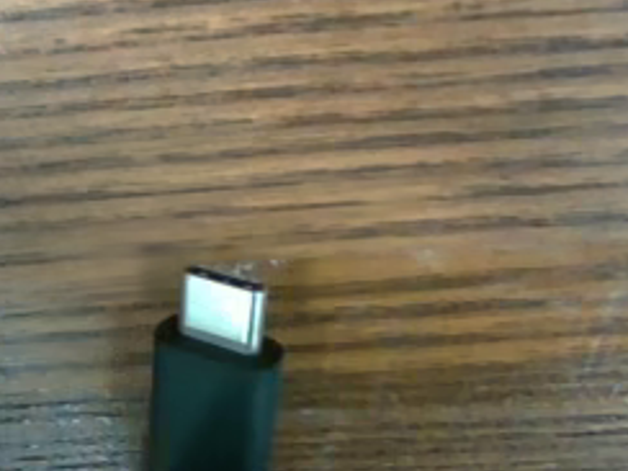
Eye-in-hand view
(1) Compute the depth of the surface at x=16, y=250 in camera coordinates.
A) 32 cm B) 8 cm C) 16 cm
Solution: B
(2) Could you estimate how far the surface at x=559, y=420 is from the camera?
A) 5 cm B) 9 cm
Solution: B
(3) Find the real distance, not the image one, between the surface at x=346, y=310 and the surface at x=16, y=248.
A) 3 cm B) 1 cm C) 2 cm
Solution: A
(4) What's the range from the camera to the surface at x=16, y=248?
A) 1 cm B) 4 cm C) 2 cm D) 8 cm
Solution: D
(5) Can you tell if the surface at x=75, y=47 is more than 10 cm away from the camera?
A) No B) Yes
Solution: A
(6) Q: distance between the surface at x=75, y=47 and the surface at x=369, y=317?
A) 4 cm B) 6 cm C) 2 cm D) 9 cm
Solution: A
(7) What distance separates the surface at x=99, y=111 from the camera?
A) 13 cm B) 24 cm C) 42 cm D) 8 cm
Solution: D
